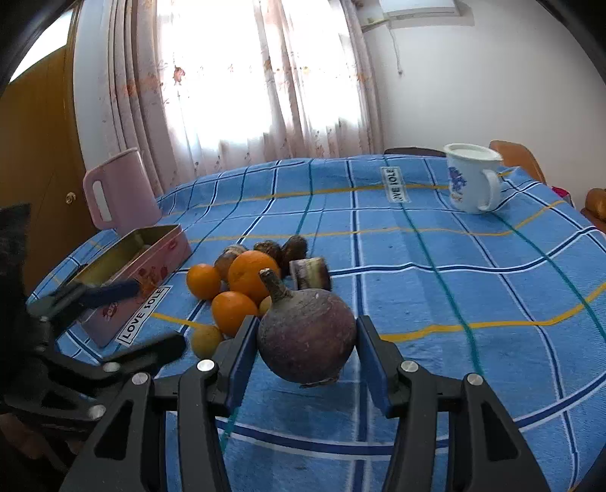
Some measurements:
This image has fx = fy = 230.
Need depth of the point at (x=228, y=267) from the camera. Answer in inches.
The camera is 8.7 in from the point at (x=228, y=267).
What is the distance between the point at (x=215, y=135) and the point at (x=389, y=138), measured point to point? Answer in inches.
My estimate is 74.6 in.
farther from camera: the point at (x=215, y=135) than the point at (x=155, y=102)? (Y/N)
Y.
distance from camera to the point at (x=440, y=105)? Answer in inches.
Maybe 63.5 in.
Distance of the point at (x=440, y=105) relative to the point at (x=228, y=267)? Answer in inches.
Around 98.6 in, point to point.
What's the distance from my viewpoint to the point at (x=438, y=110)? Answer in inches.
That's 65.3 in.
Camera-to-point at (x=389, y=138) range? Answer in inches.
85.8 in from the camera.
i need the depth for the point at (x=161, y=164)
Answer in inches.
Its depth is about 37.2 in.
